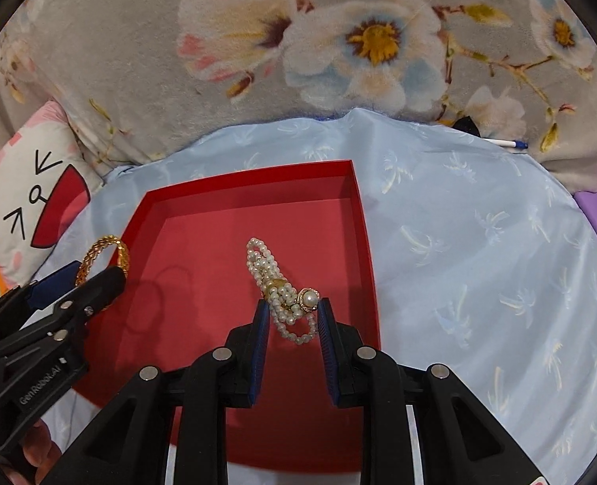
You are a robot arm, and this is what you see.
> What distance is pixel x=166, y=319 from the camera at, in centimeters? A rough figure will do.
20
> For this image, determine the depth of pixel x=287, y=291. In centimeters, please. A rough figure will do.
12
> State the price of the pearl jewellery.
Can't tell from the photo
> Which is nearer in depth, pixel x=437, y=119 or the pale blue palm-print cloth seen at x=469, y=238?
pale blue palm-print cloth seen at x=469, y=238
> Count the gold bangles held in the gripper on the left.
One bangle
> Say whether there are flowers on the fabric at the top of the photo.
Yes, the fabric at the top has large flowers on it.
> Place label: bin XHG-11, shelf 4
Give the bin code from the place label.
The bin code is XHG-11.
